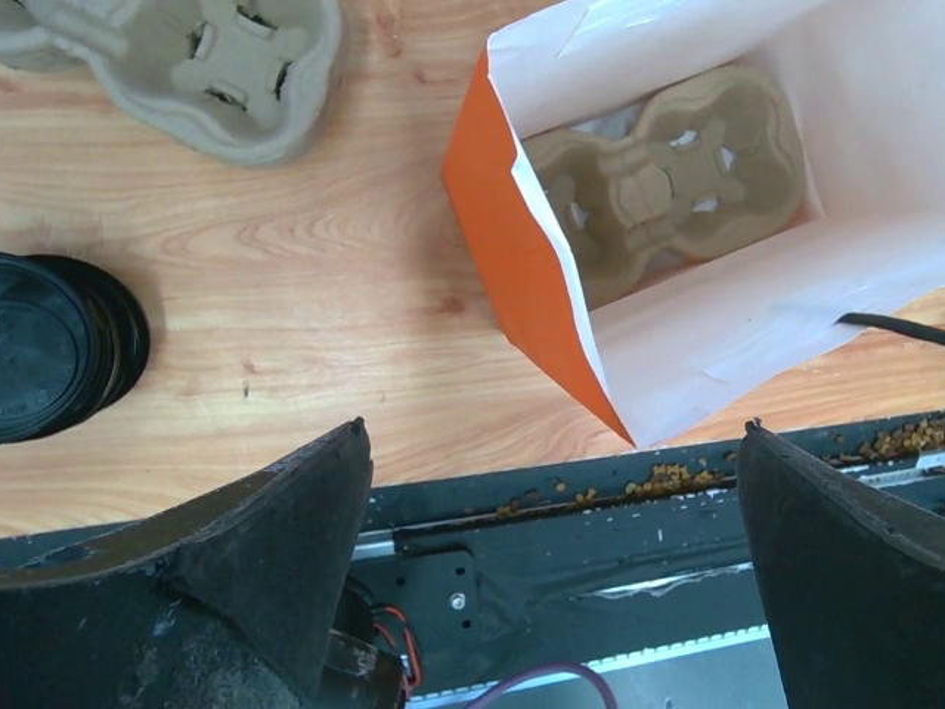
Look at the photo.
- In this image, is the black lid at x=6, y=328 less than 700 mm from the tips of the fingers? (Y/N)
- Y.
